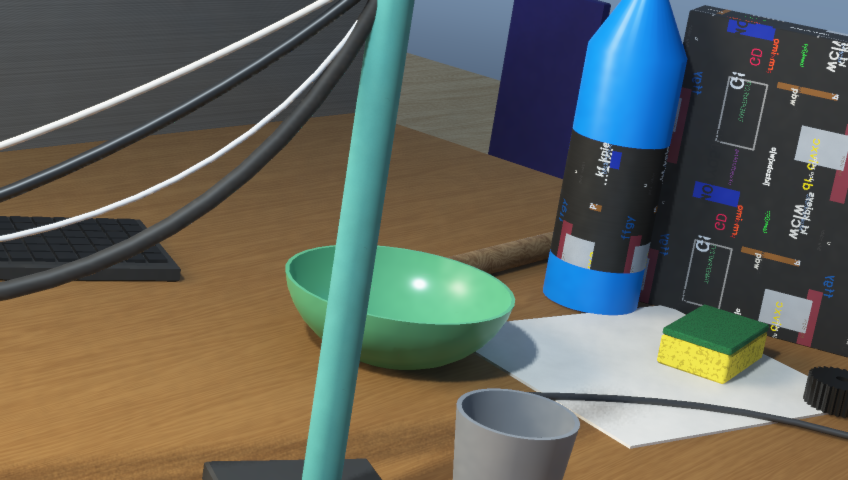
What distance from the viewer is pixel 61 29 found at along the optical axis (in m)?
1.71

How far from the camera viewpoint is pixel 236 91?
194.5 centimetres

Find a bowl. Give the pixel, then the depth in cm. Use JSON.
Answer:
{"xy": [409, 298], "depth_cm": 138.4}

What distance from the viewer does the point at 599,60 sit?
4.717 ft

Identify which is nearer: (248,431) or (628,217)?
(248,431)

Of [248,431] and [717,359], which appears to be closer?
[248,431]

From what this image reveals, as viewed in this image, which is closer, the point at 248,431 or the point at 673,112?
the point at 248,431

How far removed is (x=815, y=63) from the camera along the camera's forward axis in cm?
144.0

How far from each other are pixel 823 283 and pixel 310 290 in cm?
46.7

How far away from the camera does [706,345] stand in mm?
1360

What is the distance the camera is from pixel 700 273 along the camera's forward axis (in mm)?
1519

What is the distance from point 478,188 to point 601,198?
0.41 metres

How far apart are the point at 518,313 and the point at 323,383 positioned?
19.95 inches

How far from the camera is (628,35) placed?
1426 mm

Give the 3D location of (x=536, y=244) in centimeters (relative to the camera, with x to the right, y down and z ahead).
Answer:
(10.8, 0.4, 159.7)

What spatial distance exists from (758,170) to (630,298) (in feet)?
0.53

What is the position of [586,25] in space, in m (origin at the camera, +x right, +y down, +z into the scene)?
(0.412, -0.544, 4.212)

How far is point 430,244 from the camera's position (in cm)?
162.1
